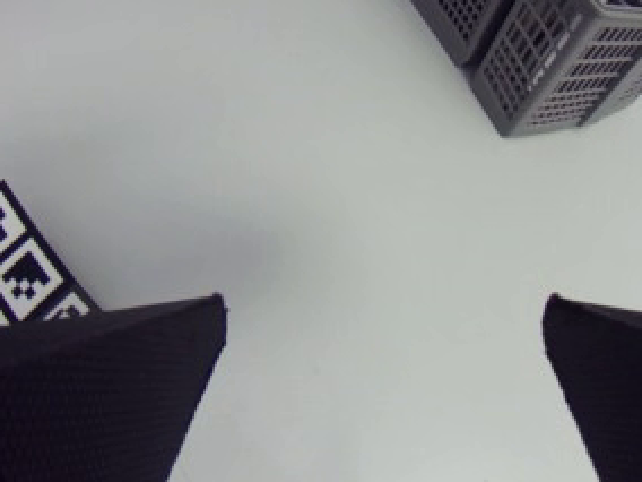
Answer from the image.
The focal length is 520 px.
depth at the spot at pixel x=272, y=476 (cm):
21
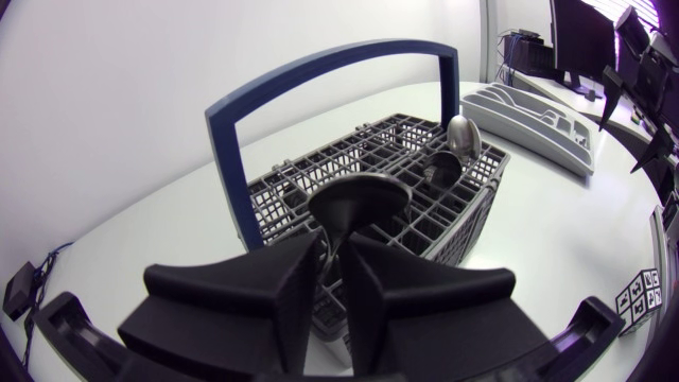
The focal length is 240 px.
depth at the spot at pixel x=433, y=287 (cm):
4
